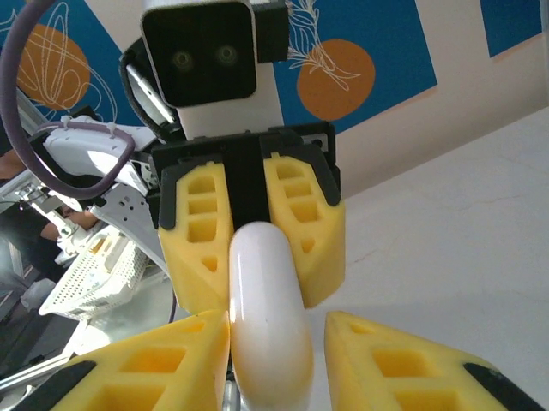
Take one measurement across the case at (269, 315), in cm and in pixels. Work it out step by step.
Real span: about 1.9 cm
Opposite edges: (230, 317), (306, 315)
Apparent span = sqrt((306 - 230)^2 + (317 - 315)^2) = 76 px
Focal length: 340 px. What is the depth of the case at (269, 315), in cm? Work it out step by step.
Distance from the camera = focal length * real span / apparent span = 340 * 1.9 / 76 = 8.5 cm
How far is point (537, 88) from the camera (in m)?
0.714
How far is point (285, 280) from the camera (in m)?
0.088
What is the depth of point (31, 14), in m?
0.155
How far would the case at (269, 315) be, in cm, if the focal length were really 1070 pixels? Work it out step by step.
Distance from the camera = focal length * real span / apparent span = 1070 * 1.9 / 76 = 26.8 cm
